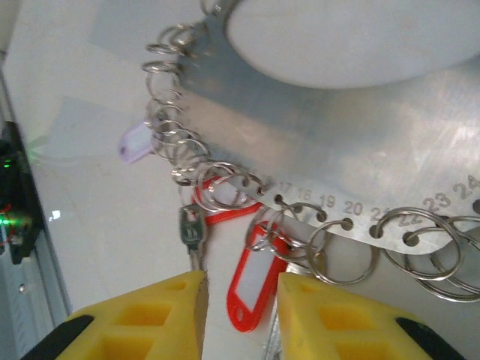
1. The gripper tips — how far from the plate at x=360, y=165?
0.058 meters
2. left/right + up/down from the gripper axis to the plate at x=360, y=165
Right 0.041 meters, up 0.030 meters
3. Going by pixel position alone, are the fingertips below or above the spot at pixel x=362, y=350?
Above
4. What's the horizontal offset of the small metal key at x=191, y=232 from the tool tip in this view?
Left 0.026 meters
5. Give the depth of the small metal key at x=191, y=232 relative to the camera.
0.149 meters
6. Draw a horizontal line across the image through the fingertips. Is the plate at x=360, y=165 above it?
Yes
